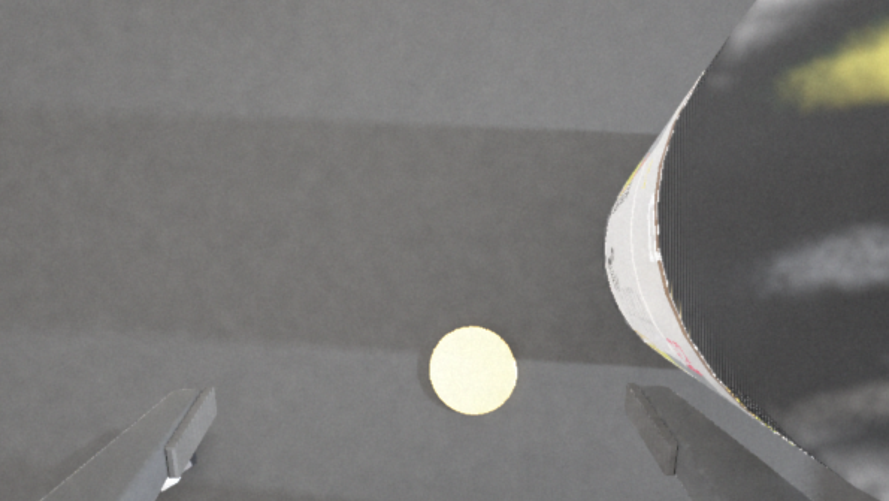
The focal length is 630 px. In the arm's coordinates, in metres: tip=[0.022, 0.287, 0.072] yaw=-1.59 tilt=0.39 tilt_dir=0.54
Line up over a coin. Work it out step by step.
Coin: pixel (472, 370)
Spot straight below the gripper: (479, 348)
Offset right in the picture ≈ -0.002 m
Offset up in the picture ≈ -0.007 m
Picture right, in the arm's axes = (cos(yaw), sin(yaw)) = (cos(-1.59), sin(-1.59)) = (-0.019, -1.000)
Picture up, in the arm's axes = (-sin(yaw), cos(yaw)) = (1.000, -0.019)
Move = offset right · picture right + offset up · picture up = -0.002 · (-0.019, -1.000) + (-0.007) · (1.000, -0.019) = (-0.007, 0.002) m
New position = tip + move = (0.022, 0.287) + (-0.007, 0.002) = (0.015, 0.289) m
Length of the move = √((-0.007)² + 0.002²) = 0.007 m
Lined up to begin with (within 0.02 m)? 0.007 < 0.02, so yes
